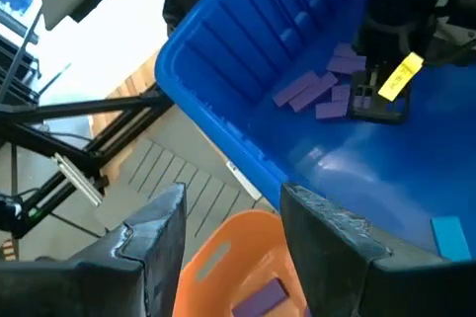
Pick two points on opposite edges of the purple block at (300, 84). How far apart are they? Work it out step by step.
True size ≈ 7.4 cm
Edge pixels: (275, 102), (315, 74)
Size in the image = sqrt((315 - 275)^2 + (102 - 74)^2) = 49 px
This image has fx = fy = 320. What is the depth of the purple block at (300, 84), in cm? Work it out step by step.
Distance from the camera = focal length * true size / size in the image = 320 * 7.4 / 49 = 48.3 cm
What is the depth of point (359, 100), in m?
0.328
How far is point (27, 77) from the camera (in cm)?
269.2
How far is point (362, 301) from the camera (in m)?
0.060
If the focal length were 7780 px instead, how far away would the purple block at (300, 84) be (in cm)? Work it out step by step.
Distance from the camera = focal length * true size / size in the image = 7780 * 7.4 / 49 = 1174.9 cm
